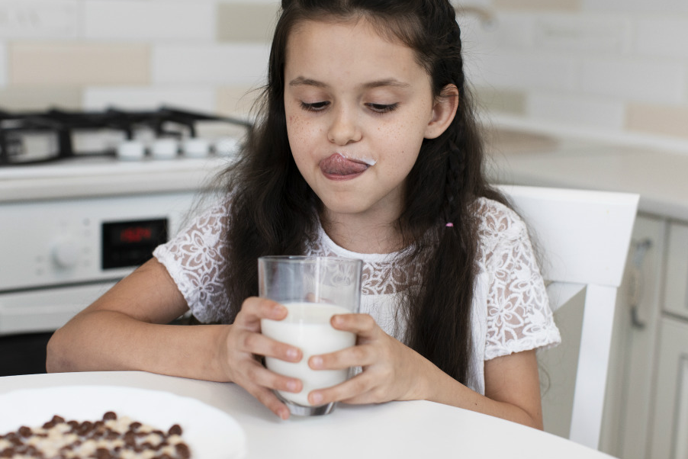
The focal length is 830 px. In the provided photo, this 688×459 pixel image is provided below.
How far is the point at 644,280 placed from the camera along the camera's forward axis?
59.7 inches

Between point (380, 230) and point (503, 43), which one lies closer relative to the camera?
point (380, 230)

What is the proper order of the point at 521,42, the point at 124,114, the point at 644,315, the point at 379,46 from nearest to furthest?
the point at 379,46 < the point at 644,315 < the point at 124,114 < the point at 521,42

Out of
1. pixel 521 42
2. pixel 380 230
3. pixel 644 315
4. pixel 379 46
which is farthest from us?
pixel 521 42

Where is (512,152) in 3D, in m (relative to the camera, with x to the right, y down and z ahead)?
(0.39, -0.18, 1.91)

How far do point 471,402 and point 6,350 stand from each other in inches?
36.9

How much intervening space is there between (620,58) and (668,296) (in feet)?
3.01

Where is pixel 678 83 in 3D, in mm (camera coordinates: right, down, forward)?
(830, -363, 2059)

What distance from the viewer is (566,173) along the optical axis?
64.7 inches

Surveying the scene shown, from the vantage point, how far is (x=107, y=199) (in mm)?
1474

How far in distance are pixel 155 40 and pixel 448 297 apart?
4.43 feet

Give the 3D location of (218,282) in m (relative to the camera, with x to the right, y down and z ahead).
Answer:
(-0.17, 0.07, 1.12)

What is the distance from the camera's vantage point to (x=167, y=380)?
80 centimetres

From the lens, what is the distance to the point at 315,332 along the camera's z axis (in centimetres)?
68

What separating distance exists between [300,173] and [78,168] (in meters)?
0.53

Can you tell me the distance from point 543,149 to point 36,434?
155cm

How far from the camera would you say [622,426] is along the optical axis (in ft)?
5.25

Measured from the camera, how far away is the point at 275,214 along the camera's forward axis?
43.8 inches

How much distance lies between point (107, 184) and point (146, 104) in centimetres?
73

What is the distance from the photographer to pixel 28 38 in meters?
1.92

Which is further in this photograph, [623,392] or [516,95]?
[516,95]

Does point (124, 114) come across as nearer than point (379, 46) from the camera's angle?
No

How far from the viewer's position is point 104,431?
650 mm
